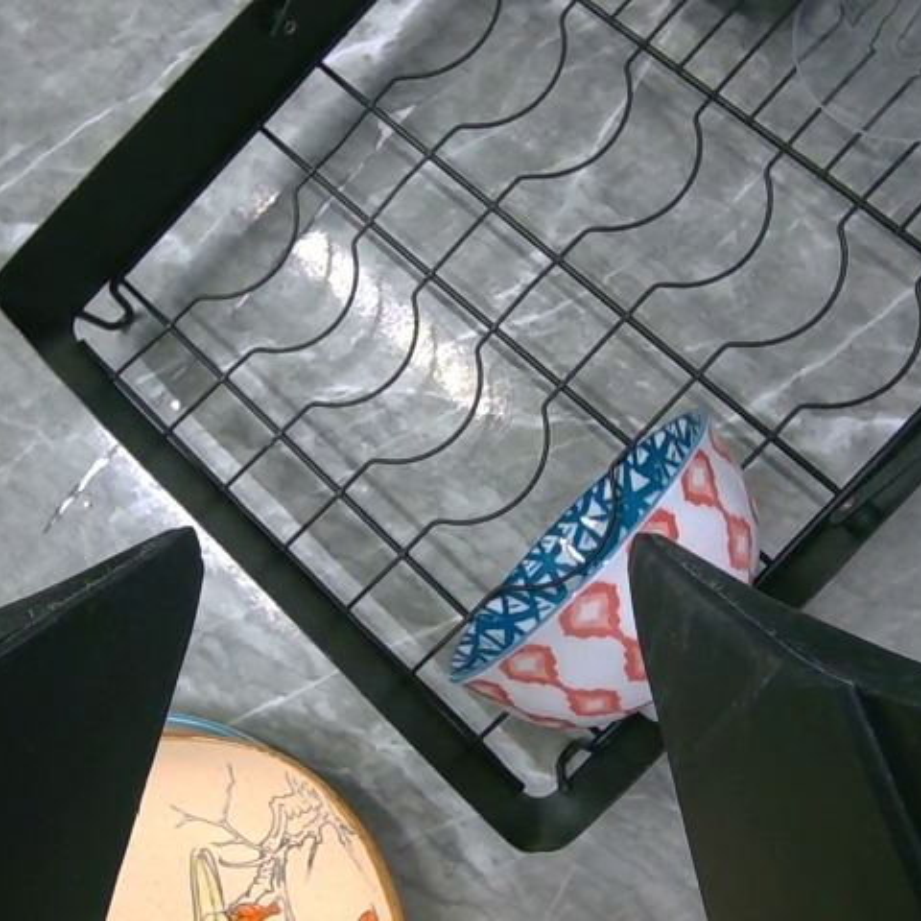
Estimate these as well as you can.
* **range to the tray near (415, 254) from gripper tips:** 21.3 cm.
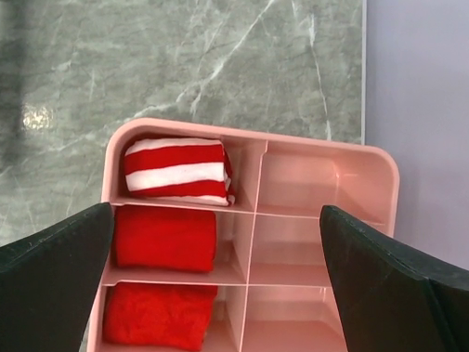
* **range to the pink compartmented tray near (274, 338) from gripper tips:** 23.5 cm.
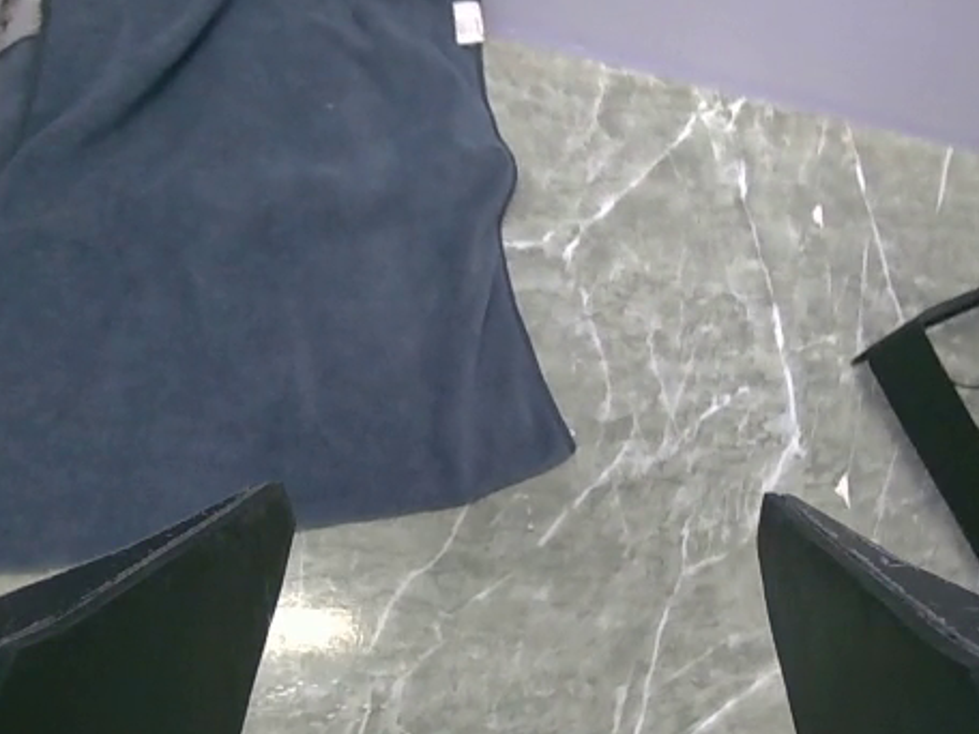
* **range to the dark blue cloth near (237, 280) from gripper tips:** 34.4 cm.
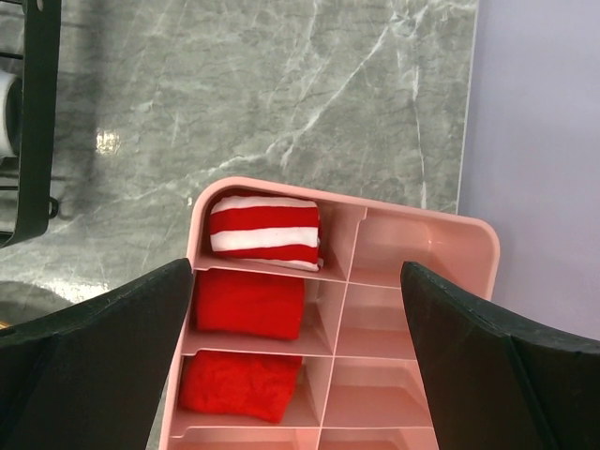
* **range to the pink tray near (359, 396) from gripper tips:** 24.1 cm.
